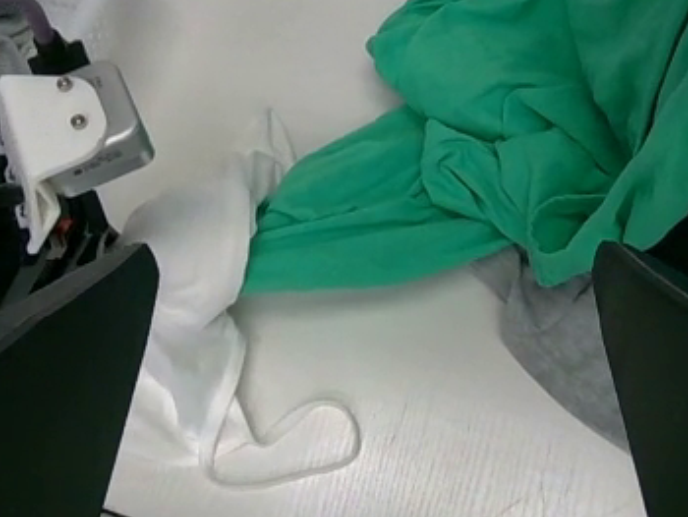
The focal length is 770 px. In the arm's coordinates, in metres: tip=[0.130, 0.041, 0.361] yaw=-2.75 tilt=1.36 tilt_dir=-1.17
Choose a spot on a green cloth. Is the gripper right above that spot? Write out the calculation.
Green cloth: pixel (561, 65)
Spot straight below the gripper: (407, 464)
Offset right in the image ≈ 0.109 m
Offset up in the image ≈ 0.244 m
Image right, in the arm's axes = (cos(yaw), sin(yaw)) = (cos(-2.75), sin(-2.75)) = (-0.924, -0.382)
Image up, in the arm's axes = (-sin(yaw), cos(yaw)) = (0.382, -0.924)
Move = offset right · image right + offset up · image up = 0.109 · (-0.924, -0.382) + 0.244 · (0.382, -0.924) = (-0.008, -0.267) m
Goal = tip + move = (0.130, 0.041) + (-0.008, -0.267) = (0.122, -0.226) m
Distance to move = √((-0.008)² + (-0.267)²) = 0.267 m
Lined up (within 0.02 m)? 0.267 ≥ 0.02, so no
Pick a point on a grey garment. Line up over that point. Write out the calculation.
Grey garment: pixel (553, 331)
Spot straight below the gripper: (407, 464)
Offset right in the image ≈ 0.096 m
Offset up in the image ≈ 0.080 m
Image right, in the arm's axes = (cos(yaw), sin(yaw)) = (cos(-2.75), sin(-2.75)) = (-0.924, -0.382)
Image up, in the arm's axes = (-sin(yaw), cos(yaw)) = (0.382, -0.924)
Move = offset right · image right + offset up · image up = 0.096 · (-0.924, -0.382) + 0.080 · (0.382, -0.924) = (-0.058, -0.111) m
Goal = tip + move = (0.130, 0.041) + (-0.058, -0.111) = (0.072, -0.070) m
Distance to move = √((-0.058)² + (-0.111)²) = 0.125 m
Lined up before moving (within 0.02 m)? 0.125 ≥ 0.02, so no
